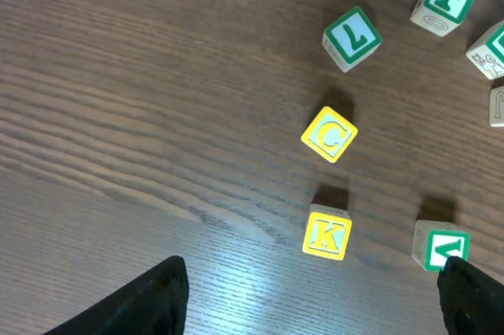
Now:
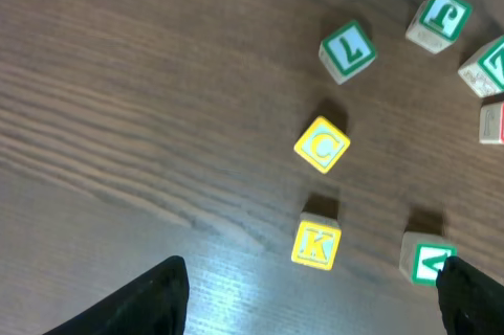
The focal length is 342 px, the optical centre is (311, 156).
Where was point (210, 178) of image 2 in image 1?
[218, 172]
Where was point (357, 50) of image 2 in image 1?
[362, 37]
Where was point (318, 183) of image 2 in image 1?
[326, 174]
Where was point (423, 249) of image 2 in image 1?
[436, 237]
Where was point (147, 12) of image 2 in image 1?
[148, 8]
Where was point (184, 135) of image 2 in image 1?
[191, 130]
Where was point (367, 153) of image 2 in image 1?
[375, 141]
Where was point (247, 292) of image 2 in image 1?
[260, 285]
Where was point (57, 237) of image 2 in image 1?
[71, 236]
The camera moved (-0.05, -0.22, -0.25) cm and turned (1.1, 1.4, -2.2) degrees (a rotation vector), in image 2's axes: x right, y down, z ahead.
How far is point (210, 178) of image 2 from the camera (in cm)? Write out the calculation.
In image 1: (218, 172)
Lens distortion: small
Corrected for the turn = (218, 172) rotated by (-1.1, -1.4, 2.2) degrees = (208, 175)
Disparity in y = 175 - 178 = -3 px, too small to triangulate
Depth ≈ 26.8 cm
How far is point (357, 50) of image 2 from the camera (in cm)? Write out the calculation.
In image 1: (362, 37)
Lens distortion: small
Corrected for the turn = (362, 37) rotated by (-1.1, -1.4, 2.2) degrees = (358, 47)
Disparity in y = 47 - 50 = -3 px, too small to triangulate
Depth ≈ 23.9 cm
